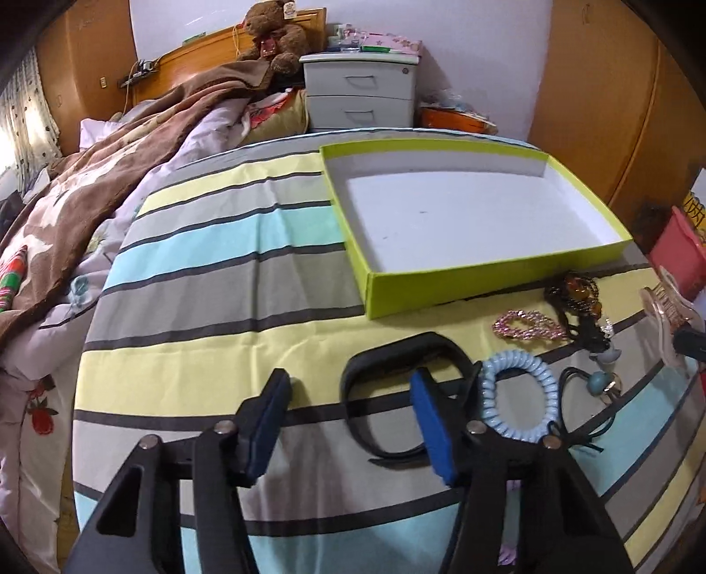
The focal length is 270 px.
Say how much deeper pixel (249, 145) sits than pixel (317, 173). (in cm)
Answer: 5.4cm, approximately.
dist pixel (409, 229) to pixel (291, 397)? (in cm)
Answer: Best guess: 13.1cm.
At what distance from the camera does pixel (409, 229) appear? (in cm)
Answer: 17.9cm from the camera.
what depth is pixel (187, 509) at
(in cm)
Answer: The depth is 8.4cm.
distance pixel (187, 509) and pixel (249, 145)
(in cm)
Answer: Best guess: 36.2cm.
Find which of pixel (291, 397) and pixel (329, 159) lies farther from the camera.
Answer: Pixel (329, 159) is further away.
